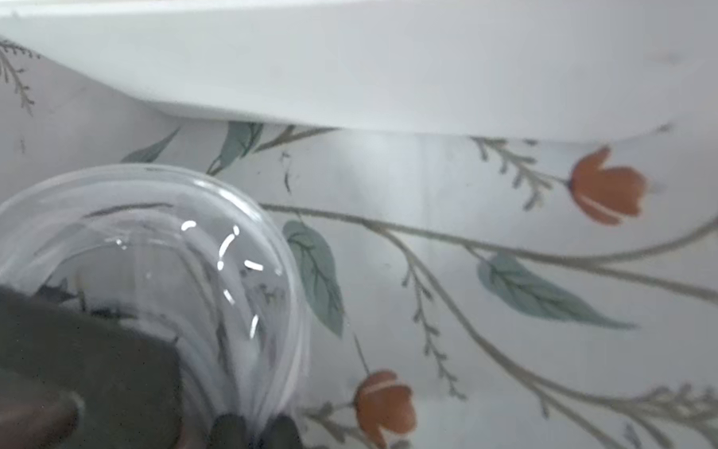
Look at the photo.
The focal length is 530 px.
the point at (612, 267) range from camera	0.101 metres
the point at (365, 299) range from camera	0.111 metres
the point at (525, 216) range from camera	0.105 metres
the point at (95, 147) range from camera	0.134 metres
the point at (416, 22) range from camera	0.059 metres
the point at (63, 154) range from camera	0.137 metres
